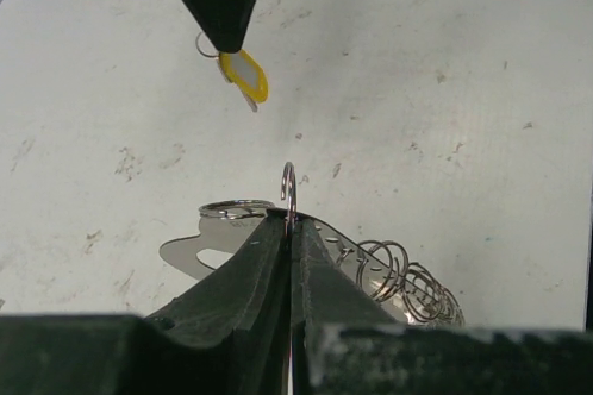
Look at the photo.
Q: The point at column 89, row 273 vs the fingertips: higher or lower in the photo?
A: In the photo, the point at column 89, row 273 appears lower than the fingertips.
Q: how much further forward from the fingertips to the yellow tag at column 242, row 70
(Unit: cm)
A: Roughly 12.9 cm ahead of the tips.
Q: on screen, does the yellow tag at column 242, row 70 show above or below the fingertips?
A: The yellow tag at column 242, row 70 appears above the fingertips in the photo.
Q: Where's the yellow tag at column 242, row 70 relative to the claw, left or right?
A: Left, that's it.
